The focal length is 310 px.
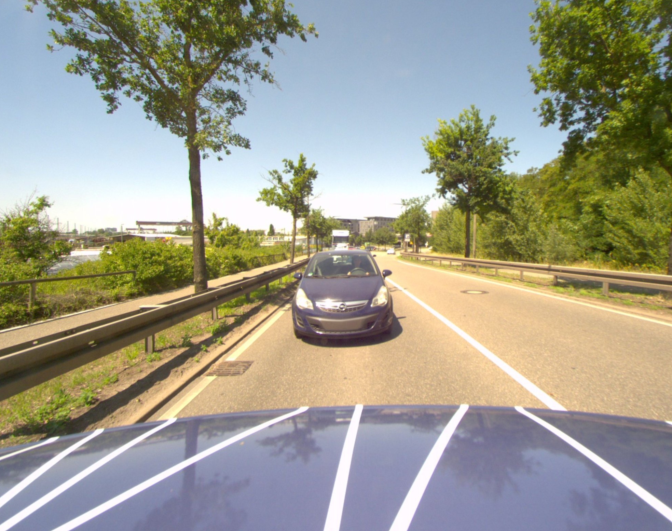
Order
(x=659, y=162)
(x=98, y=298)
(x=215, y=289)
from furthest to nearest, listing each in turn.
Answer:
(x=215, y=289)
(x=98, y=298)
(x=659, y=162)

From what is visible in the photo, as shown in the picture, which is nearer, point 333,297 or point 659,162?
point 333,297

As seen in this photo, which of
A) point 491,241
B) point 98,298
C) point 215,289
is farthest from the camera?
point 491,241

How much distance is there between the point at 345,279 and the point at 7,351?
18.5ft

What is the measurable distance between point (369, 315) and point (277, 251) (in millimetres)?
29343

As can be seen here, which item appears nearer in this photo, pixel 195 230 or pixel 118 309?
pixel 195 230

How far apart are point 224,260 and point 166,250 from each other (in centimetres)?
457

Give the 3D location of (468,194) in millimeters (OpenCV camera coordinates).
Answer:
(7634, -4028, 17010)

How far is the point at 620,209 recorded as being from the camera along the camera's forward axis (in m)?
15.5

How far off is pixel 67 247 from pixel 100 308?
8.69m

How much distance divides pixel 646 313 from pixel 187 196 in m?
10.1

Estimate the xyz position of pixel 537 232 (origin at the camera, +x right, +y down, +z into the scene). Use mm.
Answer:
(14327, -2290, 20796)

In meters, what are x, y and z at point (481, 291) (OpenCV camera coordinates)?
(5.02, 0.89, 10.34)

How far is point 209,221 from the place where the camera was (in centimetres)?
2447

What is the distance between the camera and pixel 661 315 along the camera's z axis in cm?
582

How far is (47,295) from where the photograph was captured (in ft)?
29.3

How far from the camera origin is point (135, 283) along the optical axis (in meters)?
9.77

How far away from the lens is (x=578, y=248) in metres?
20.2

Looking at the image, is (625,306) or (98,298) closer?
(625,306)

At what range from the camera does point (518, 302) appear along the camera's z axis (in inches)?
323

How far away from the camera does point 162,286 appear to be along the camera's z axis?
1123cm

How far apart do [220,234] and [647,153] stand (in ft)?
73.8

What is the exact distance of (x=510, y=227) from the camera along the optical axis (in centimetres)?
2272
